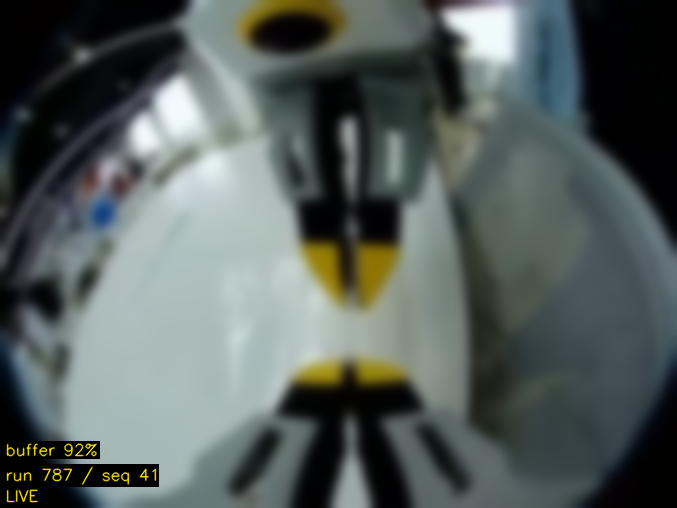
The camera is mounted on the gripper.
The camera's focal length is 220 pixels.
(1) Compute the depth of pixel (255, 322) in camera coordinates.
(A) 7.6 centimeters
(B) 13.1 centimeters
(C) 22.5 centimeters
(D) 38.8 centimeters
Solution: (C) 22.5 centimeters
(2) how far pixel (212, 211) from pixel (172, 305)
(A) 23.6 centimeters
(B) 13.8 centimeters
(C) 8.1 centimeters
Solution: (A) 23.6 centimeters
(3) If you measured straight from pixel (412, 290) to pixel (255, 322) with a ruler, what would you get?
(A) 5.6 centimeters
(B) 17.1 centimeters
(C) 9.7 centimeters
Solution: (B) 17.1 centimeters
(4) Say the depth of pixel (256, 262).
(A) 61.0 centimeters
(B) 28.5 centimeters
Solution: (B) 28.5 centimeters
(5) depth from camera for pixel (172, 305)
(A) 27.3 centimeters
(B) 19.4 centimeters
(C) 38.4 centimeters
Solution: (A) 27.3 centimeters
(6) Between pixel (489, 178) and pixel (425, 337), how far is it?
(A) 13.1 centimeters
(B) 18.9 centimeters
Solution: (B) 18.9 centimeters
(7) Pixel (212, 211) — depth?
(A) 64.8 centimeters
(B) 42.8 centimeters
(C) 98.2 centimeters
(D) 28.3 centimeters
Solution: (B) 42.8 centimeters
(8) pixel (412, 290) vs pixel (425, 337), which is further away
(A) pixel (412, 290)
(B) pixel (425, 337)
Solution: (A) pixel (412, 290)
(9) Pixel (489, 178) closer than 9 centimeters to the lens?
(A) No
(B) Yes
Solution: (A) No
